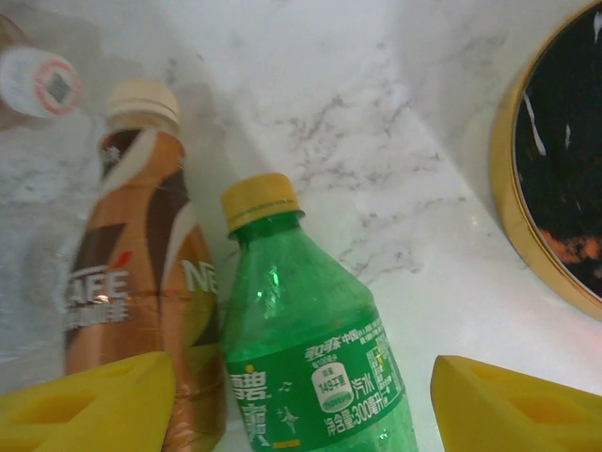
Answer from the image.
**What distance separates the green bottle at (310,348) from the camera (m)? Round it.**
0.12 m, roughly.

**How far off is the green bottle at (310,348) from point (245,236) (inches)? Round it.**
The distance is about 2 in.

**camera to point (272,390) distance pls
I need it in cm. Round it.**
12 cm or so.

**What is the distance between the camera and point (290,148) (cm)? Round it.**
Around 19 cm.

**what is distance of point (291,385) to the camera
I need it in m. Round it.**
The depth is 0.11 m.

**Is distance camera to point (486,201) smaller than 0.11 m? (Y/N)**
N

